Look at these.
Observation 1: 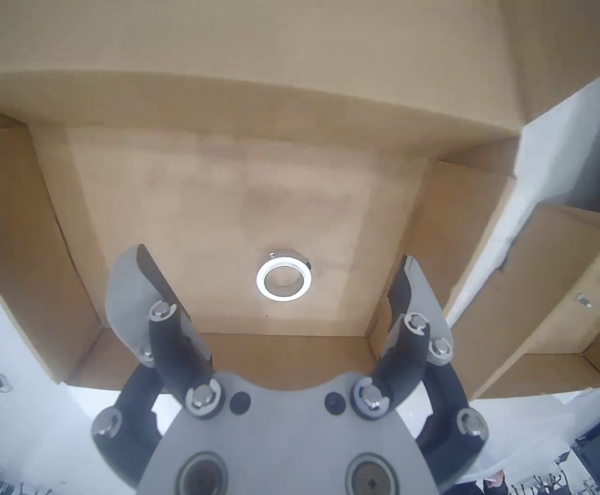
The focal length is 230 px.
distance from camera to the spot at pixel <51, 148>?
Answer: 15.2 centimeters.
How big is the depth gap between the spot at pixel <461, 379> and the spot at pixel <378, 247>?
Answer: 3.6 centimeters.
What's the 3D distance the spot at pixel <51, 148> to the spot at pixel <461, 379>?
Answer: 44.1 centimeters.
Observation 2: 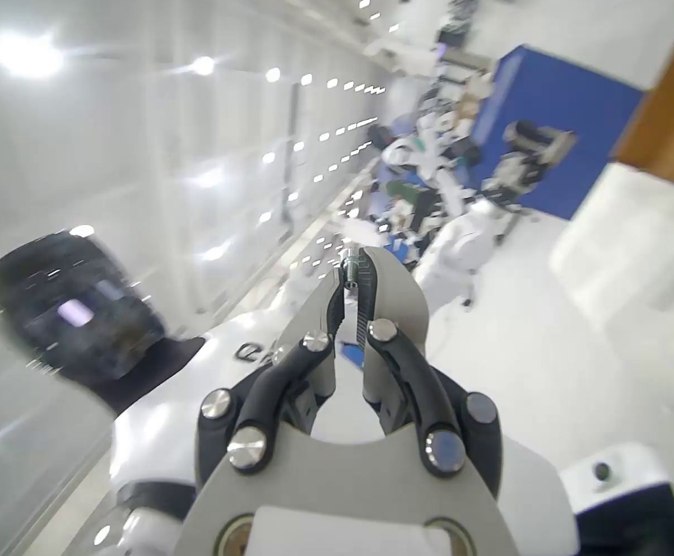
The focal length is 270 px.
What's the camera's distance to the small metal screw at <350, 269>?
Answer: 12.3 centimeters.
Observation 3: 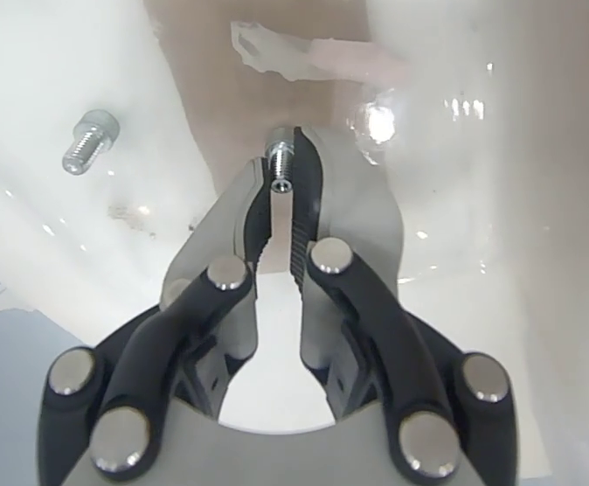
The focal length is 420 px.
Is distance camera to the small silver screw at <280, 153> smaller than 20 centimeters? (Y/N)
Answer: Y.
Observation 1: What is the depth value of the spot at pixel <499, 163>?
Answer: 11.8 centimeters.
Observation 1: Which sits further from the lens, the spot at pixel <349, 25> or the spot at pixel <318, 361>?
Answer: The spot at pixel <318, 361>.
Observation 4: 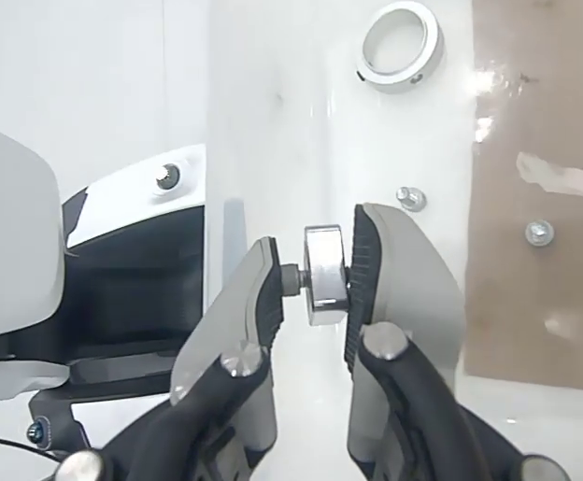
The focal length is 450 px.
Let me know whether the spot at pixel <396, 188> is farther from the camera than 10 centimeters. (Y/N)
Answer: Y.
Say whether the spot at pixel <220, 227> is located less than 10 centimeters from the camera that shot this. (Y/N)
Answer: N.
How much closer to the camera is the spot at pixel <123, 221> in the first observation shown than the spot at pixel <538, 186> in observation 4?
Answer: 3.0 centimeters.
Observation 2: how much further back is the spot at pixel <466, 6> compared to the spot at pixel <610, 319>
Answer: 400.4 centimeters.
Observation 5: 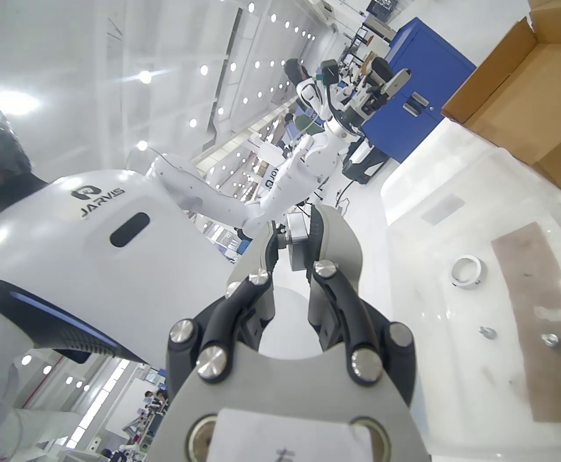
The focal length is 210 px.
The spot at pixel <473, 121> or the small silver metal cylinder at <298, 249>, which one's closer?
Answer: The small silver metal cylinder at <298, 249>.
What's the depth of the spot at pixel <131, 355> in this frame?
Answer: 28.6 centimeters.
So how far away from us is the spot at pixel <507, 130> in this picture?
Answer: 35.7 centimeters.
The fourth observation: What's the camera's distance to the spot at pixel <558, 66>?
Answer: 21.5 centimeters.
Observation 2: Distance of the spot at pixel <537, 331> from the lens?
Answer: 160.4 centimeters.
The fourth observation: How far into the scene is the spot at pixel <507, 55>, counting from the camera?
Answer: 22.7 centimeters.
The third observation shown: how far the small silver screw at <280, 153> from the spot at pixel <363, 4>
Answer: 4.8 centimeters.
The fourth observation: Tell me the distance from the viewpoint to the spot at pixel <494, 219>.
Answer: 22.1 centimeters.
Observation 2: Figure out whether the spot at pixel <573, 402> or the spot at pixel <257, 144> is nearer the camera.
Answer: The spot at pixel <573, 402>.
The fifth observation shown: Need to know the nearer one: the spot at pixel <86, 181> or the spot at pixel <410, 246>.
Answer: The spot at pixel <86, 181>.
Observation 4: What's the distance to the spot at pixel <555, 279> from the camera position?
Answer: 20.5 centimeters.
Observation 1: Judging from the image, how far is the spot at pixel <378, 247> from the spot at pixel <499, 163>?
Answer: 10.5 centimeters.
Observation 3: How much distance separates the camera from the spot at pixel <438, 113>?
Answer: 12.7 centimeters.
